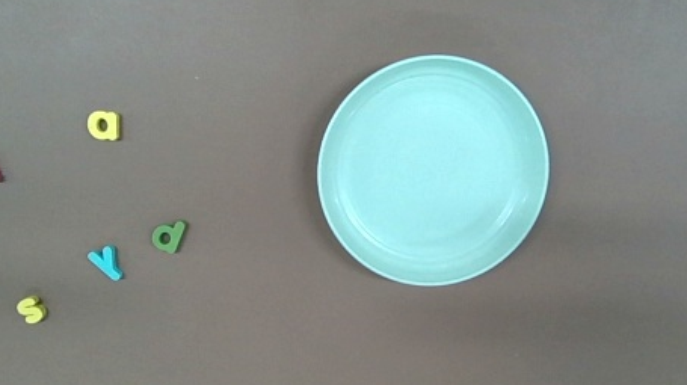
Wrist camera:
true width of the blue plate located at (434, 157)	0.198 m
